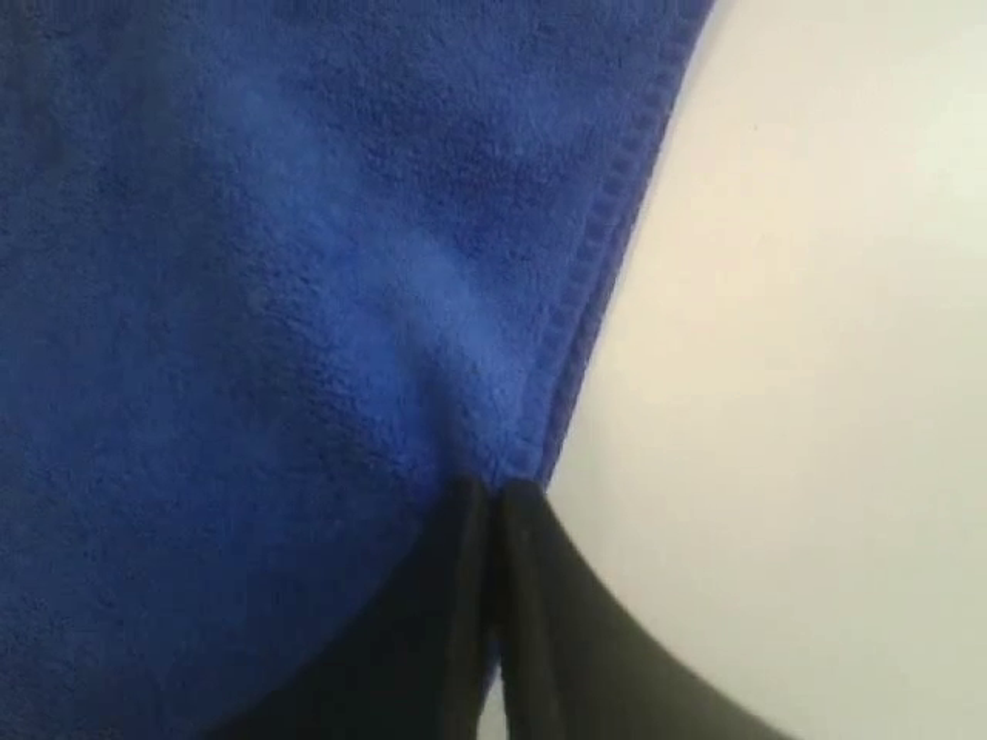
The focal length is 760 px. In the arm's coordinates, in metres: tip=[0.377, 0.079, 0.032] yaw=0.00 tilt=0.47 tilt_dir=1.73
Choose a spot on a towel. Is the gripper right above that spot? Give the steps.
Towel: pixel (279, 309)
Going straight down, the gripper lands at: (496, 518)
Error right in the image ≈ -0.040 m
Error up in the image ≈ 0.039 m
Image right, in the arm's axes = (cos(yaw), sin(yaw)) = (cos(0.00), sin(0.00)) = (1.000, 0.000)
Image up, in the arm's axes = (-sin(yaw), cos(yaw)) = (0.000, 1.000)
Move = error right × image right + error up × image up = -0.040 × (1.000, 0.000) + 0.039 × (0.000, 1.000) = (-0.040, 0.039) m
Goal = tip + move = (0.377, 0.079) + (-0.040, 0.039) = (0.337, 0.118) m
Distance to move = √((-0.040)² + 0.039²) = 0.056 m
Lined up (within 0.02 m)? 0.056 ≥ 0.02, so no
